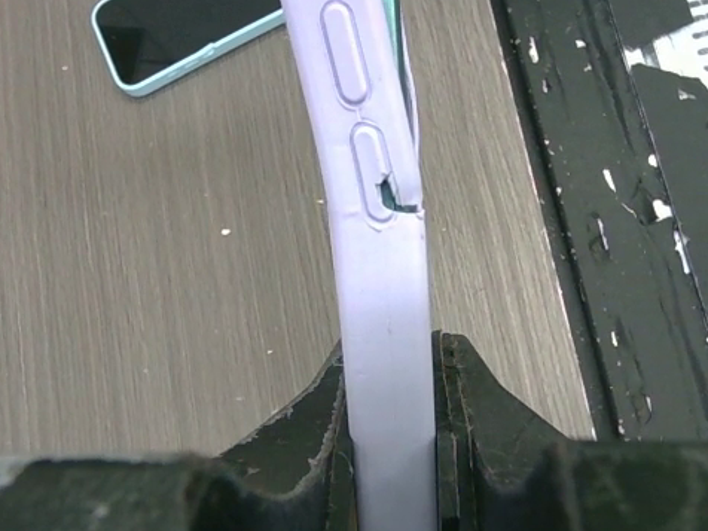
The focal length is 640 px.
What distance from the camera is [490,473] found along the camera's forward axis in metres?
0.068

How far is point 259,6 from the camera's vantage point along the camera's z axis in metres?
0.424

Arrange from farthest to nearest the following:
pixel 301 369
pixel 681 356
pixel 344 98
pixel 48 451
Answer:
1. pixel 48 451
2. pixel 301 369
3. pixel 681 356
4. pixel 344 98

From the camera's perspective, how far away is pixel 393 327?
8.3 centimetres

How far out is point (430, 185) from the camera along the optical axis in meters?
0.385

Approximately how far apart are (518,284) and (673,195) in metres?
0.101

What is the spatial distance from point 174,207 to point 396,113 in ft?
1.189

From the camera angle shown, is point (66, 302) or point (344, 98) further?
point (66, 302)

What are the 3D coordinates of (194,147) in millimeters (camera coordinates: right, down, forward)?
(-101, -76, 426)

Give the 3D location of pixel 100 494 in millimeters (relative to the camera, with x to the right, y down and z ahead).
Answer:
(-13, 12, 34)

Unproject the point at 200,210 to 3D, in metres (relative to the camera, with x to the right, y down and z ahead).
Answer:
(-0.095, -0.035, 0.416)

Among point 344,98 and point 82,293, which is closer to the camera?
point 344,98

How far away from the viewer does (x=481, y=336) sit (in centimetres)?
35.9

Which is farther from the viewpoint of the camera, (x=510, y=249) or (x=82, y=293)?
(x=82, y=293)

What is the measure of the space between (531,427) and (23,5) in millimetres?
516

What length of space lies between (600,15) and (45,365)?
1.328 feet

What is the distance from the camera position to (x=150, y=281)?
0.413 m

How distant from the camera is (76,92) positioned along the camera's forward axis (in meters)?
0.456

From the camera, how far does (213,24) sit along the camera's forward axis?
1.408 ft

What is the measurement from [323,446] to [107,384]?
356 mm

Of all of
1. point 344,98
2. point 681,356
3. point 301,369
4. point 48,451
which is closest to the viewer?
point 344,98

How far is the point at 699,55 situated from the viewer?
359 millimetres

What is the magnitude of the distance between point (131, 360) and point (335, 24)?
36.4 cm
